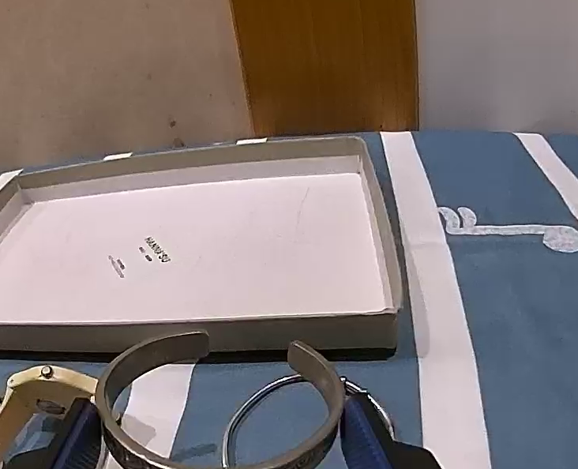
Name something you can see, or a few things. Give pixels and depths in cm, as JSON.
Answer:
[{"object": "grey shallow box", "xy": [160, 259], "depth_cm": 30.1}]

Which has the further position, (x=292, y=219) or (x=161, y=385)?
(x=292, y=219)

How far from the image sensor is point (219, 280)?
0.278 m

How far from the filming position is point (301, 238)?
30.7 centimetres

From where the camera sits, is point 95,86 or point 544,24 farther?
point 95,86

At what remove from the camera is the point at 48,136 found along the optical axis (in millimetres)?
503

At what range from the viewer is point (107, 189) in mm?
386

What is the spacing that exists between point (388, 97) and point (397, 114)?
1.9 centimetres

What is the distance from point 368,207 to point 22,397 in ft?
0.778

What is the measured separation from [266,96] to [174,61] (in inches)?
3.87

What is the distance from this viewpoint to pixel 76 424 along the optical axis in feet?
0.307

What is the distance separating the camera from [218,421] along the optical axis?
198 mm

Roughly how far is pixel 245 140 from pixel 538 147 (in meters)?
0.273

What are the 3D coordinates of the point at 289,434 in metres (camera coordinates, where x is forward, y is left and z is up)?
(0.190, -0.002, -0.082)

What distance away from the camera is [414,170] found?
0.372 metres

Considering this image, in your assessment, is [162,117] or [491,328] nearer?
[491,328]

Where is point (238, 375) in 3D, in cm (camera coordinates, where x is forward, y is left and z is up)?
(21.8, 2.2, -6.5)

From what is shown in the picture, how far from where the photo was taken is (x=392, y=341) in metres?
0.215
